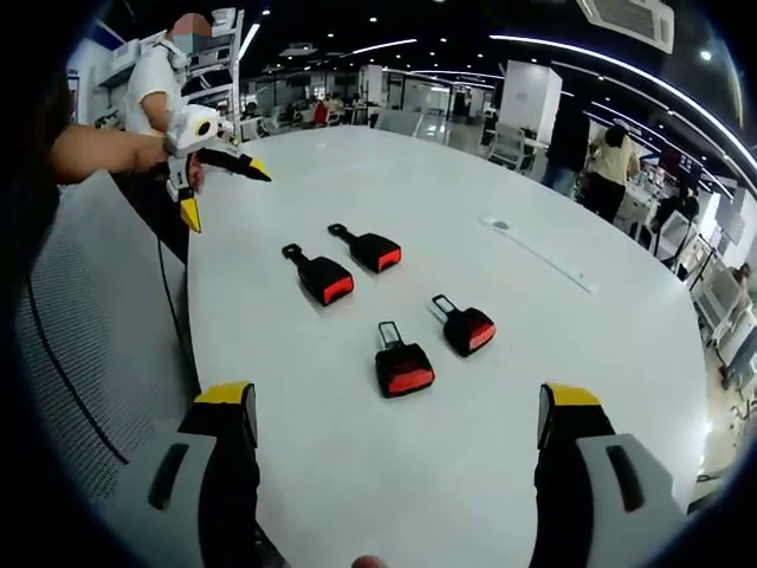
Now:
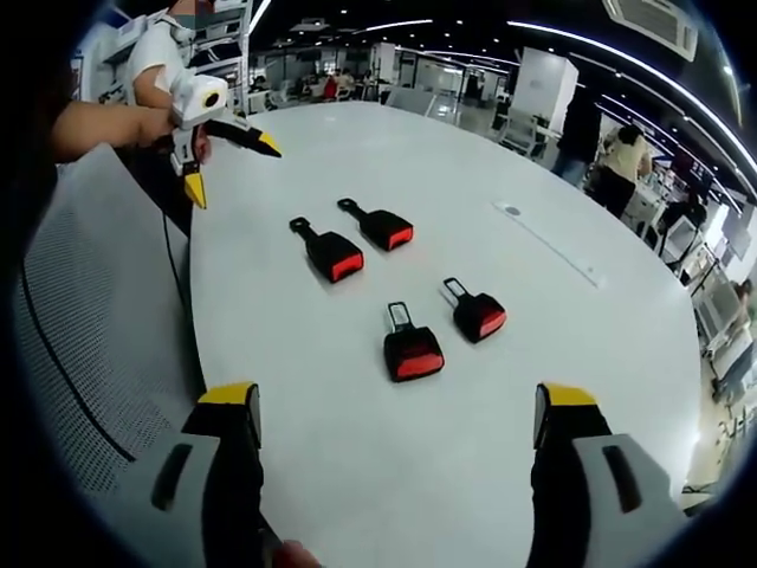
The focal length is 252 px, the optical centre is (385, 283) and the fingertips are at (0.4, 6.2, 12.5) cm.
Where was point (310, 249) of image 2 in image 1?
[302, 273]
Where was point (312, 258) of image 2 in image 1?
[305, 282]
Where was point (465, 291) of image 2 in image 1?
[454, 307]
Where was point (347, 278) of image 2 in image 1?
[338, 301]
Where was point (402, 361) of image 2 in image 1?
[393, 377]
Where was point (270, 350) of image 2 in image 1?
[266, 372]
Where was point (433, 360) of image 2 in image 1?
[423, 375]
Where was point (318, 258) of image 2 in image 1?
[310, 282]
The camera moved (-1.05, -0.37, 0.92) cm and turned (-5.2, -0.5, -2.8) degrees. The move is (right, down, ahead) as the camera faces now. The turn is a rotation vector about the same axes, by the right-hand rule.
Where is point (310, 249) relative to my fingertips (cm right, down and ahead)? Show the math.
In image 1: (302, 273)
Lens distortion: small
With the camera's turn undone = (302, 273) rotated by (5.2, 0.5, 2.8) degrees = (305, 246)
Disparity in x = 305 - 310 = -5 px, too small to triangulate
Depth by eye ≈ 31.7 cm
Right of the camera ≈ -9.9 cm
Down from the camera ≈ -4.5 cm
From the fingertips = (right, down, depth) - fingertips = (-9.9, -4.5, 31.7) - (0.4, 6.2, 12.5) = (-10.3, -10.7, 19.2) cm
Between the fingers? no
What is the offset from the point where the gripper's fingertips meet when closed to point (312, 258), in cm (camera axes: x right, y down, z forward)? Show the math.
In image 1: (305, 282)
Lens distortion: small
With the camera's turn undone = (305, 282) rotated by (5.2, 0.5, 2.8) degrees = (308, 255)
Disparity in x = 308 - 312 = -4 px, too small to triangulate
Depth by eye ≈ 31.6 cm
Right of the camera ≈ -9.5 cm
Down from the camera ≈ -3.3 cm
From the fingertips = (right, down, depth) - fingertips = (-9.5, -3.3, 31.6) - (0.4, 6.2, 12.5) = (-9.9, -9.5, 19.1) cm
Between the fingers? no
